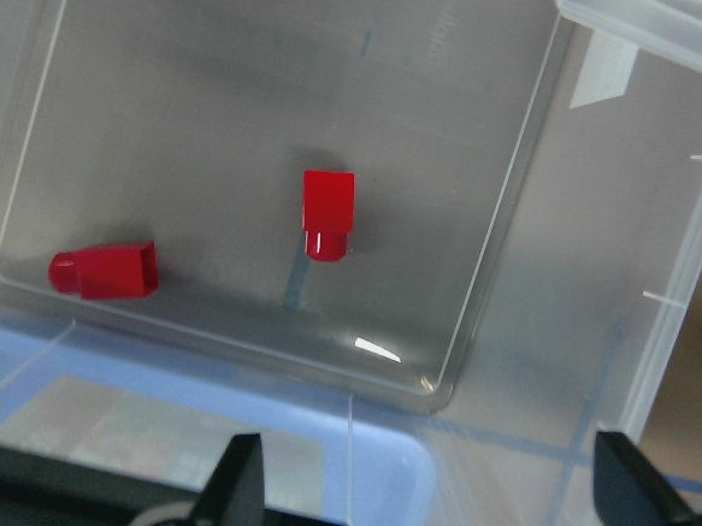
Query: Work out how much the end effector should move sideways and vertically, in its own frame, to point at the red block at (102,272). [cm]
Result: It's 18.0 centimeters left and 2.0 centimeters up in the gripper's frame.
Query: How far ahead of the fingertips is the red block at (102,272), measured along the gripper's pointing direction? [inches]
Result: Looks like 6.7 inches.
